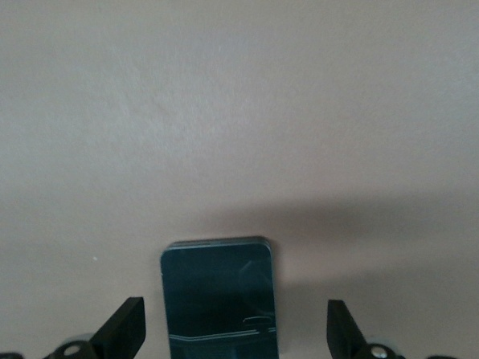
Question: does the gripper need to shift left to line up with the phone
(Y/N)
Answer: Y

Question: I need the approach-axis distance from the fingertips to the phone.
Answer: 0.037m

